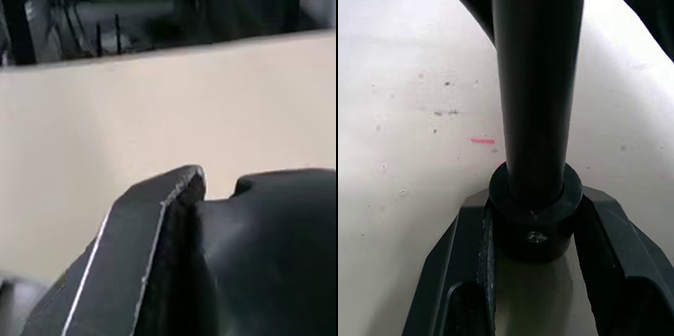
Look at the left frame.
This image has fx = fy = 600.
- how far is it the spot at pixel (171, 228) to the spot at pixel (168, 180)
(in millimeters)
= 12
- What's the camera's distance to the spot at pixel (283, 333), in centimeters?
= 6.7
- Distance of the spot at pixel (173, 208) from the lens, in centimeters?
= 8.2
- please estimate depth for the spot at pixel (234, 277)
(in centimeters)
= 7.3
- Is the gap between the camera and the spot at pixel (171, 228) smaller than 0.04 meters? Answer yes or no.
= No
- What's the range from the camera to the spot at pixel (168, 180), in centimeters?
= 9.0
